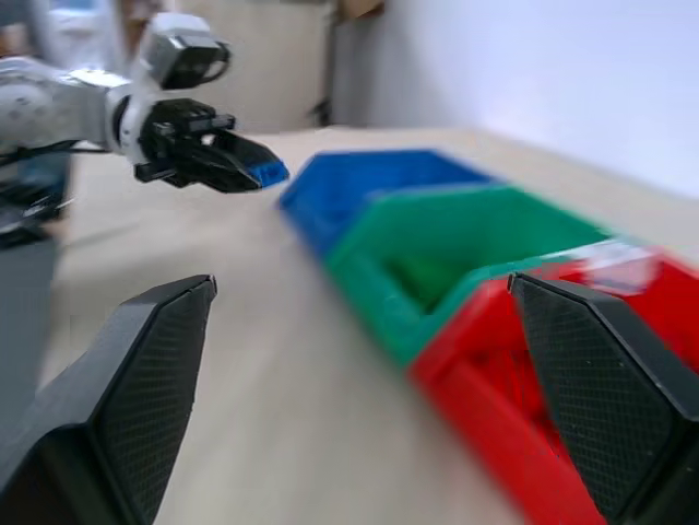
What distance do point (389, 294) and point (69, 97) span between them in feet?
0.97

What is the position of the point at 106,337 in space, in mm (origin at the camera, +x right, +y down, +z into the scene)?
(-37, 12, 67)

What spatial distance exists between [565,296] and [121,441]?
78 mm

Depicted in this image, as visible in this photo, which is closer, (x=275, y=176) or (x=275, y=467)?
(x=275, y=467)

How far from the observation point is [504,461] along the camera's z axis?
0.608 feet

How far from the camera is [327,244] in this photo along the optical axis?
13.02 inches

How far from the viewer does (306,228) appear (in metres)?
0.37

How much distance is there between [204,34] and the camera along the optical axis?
31.4cm

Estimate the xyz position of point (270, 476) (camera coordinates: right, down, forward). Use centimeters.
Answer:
(-3.5, 10.2, 20.3)

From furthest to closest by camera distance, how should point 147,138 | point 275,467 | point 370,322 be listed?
point 147,138 → point 370,322 → point 275,467

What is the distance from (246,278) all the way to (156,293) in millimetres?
276

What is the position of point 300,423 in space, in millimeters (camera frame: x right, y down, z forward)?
(-23, 87, 230)

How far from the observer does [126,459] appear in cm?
6.0

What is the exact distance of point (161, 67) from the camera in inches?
12.28

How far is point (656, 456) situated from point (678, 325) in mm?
252

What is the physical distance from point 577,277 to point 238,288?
0.23 m

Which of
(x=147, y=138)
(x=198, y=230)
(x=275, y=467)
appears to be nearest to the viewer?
(x=275, y=467)

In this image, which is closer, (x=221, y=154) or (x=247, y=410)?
(x=247, y=410)

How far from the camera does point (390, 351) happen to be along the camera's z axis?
25.1 cm

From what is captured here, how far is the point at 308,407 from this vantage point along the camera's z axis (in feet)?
0.79

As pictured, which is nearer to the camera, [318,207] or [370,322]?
[370,322]

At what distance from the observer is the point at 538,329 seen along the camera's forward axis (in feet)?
0.30

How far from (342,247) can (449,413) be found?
0.472 ft
